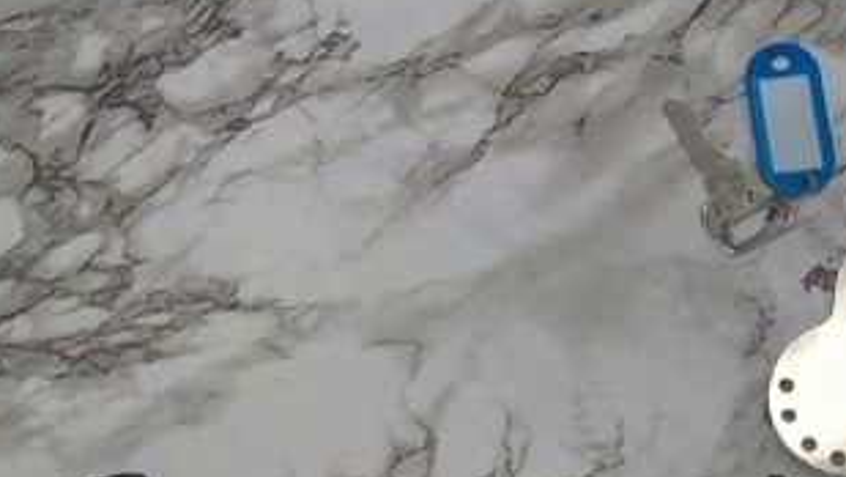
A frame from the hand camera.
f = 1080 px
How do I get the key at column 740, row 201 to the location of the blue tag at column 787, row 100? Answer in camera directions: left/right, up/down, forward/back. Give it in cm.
1.4 right, 3.0 up and 0.2 forward

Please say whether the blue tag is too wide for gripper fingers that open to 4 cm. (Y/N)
N

